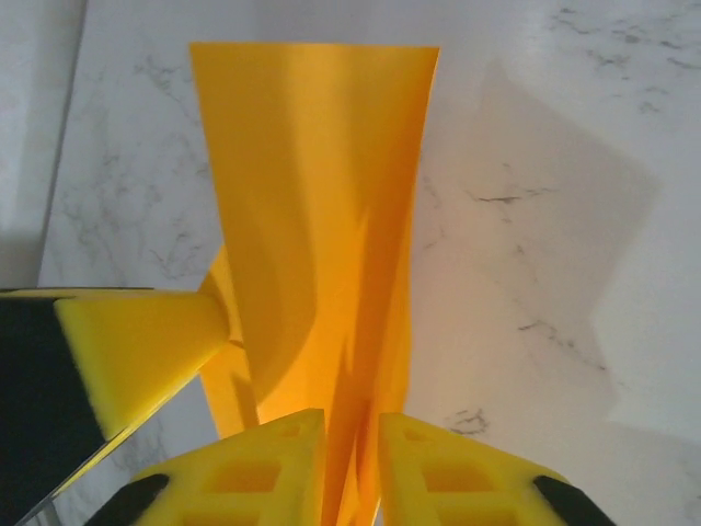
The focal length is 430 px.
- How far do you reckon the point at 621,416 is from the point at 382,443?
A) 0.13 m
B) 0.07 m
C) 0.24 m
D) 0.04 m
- B
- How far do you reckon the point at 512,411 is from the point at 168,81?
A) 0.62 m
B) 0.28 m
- B
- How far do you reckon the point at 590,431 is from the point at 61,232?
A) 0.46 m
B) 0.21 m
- A
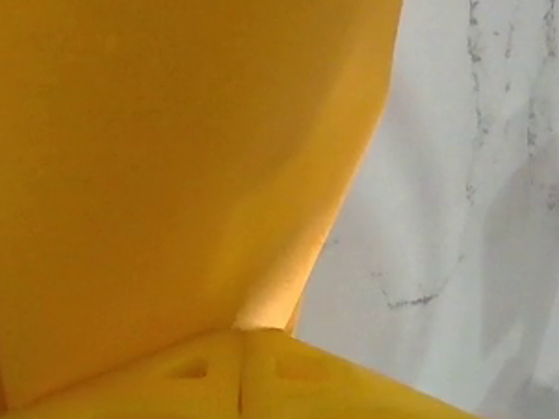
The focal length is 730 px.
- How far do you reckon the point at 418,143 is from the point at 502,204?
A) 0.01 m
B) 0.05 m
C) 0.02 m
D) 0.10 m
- B
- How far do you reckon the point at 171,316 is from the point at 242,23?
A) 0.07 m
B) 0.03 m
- B
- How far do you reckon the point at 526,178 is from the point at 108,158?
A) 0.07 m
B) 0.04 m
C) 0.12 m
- C
